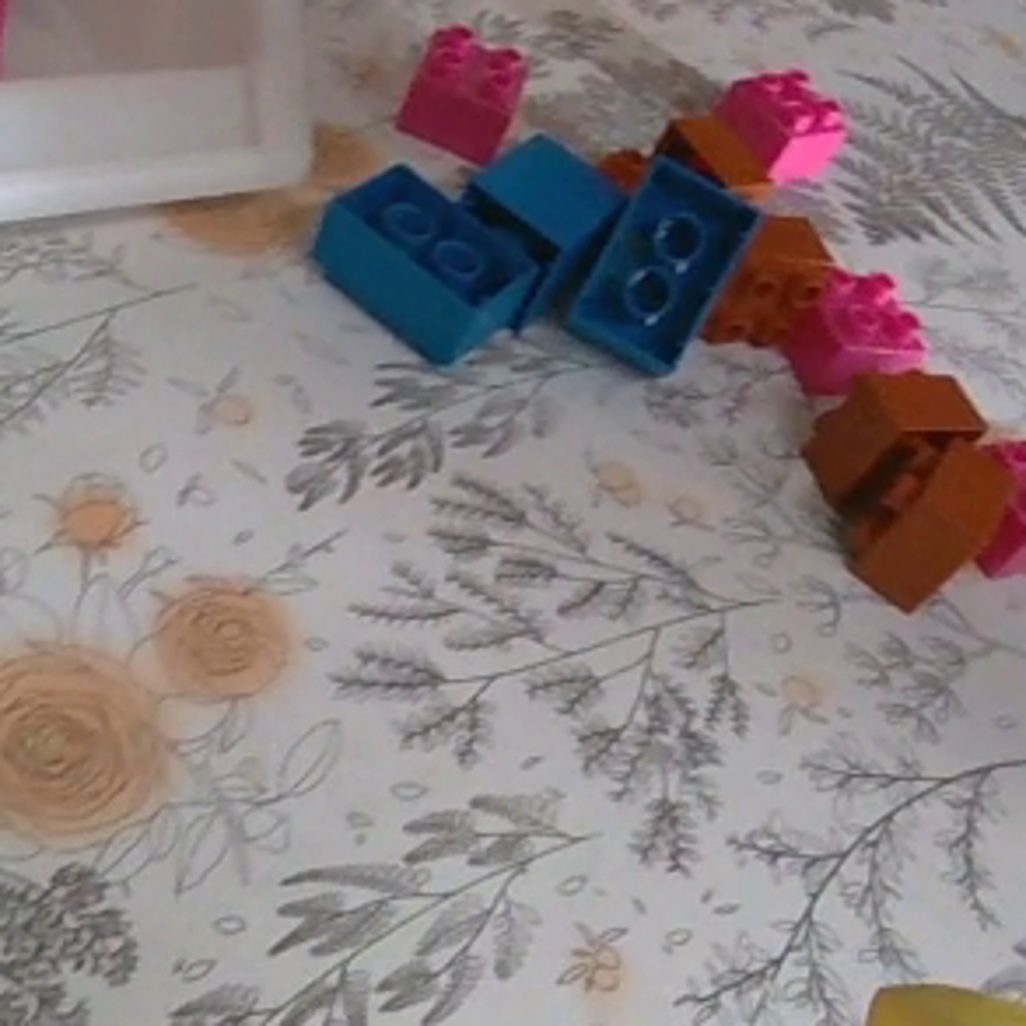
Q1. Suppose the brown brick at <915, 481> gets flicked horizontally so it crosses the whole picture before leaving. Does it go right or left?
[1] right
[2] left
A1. 2

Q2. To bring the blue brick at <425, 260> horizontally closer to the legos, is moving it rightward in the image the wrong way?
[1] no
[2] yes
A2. 1

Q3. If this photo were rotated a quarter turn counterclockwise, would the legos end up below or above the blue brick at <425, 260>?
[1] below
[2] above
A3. 2

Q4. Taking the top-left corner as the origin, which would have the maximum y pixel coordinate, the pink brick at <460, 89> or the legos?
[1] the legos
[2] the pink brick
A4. 1

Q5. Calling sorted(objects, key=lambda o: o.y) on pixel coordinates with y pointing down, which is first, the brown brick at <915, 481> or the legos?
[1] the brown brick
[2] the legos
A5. 2

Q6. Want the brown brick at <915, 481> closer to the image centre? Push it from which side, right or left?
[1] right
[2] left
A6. 1

